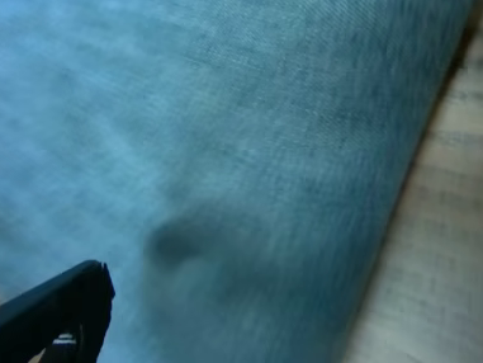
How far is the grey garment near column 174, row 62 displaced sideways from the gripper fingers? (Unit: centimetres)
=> 4.6 left
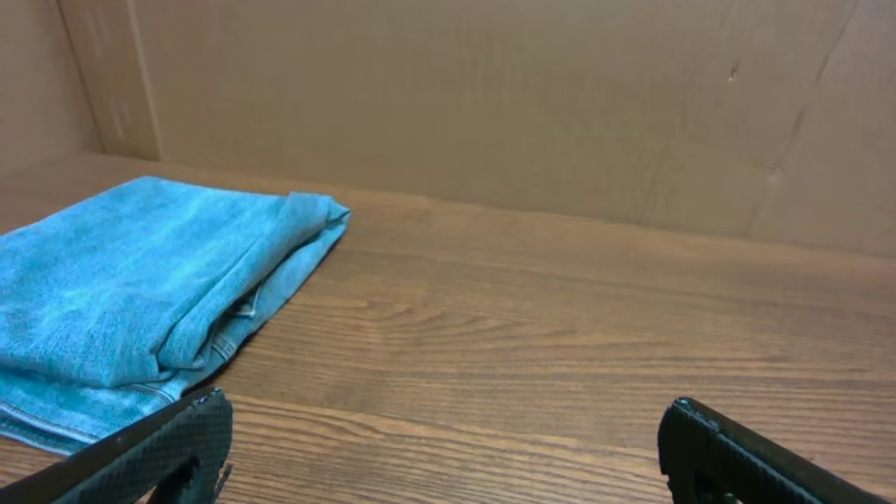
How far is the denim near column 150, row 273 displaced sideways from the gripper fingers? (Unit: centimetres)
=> 22.5 left
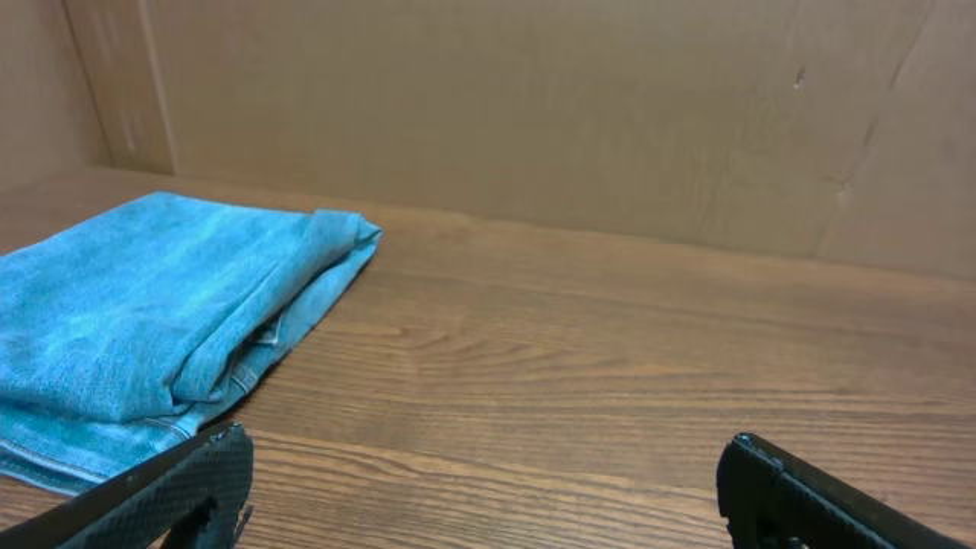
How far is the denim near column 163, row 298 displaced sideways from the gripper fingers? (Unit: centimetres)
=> 22.5 left
